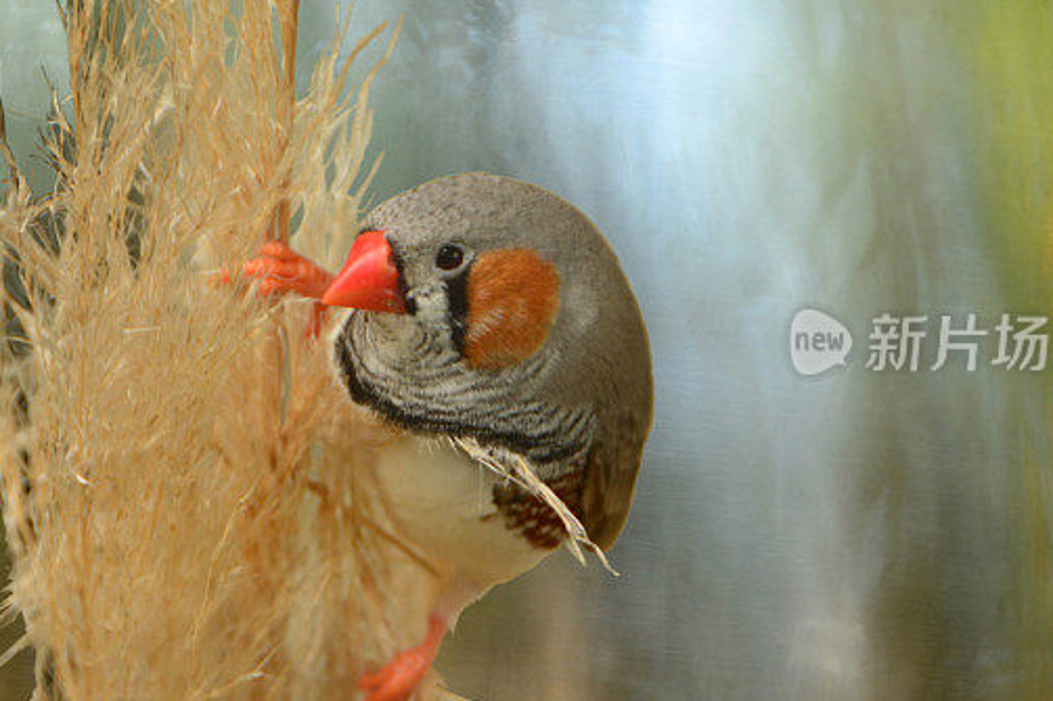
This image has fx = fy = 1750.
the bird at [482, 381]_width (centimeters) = 3.9
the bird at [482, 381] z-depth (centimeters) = 22.1
